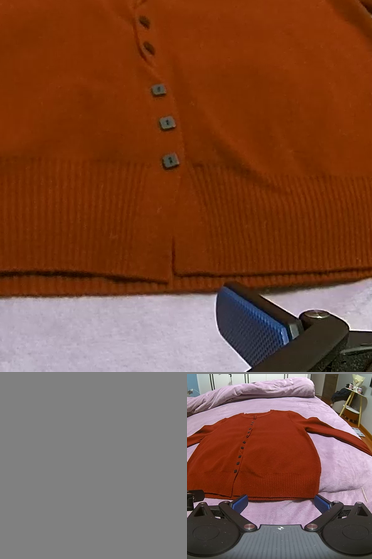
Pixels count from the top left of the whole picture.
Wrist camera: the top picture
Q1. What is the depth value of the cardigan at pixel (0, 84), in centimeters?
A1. 28.1 cm

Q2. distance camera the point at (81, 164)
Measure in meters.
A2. 0.268 m

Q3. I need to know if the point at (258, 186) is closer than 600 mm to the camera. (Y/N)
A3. Y

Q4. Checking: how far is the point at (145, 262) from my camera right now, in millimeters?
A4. 258 mm

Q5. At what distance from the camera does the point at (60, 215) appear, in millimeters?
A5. 252 mm

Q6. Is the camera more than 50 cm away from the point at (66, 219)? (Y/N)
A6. N

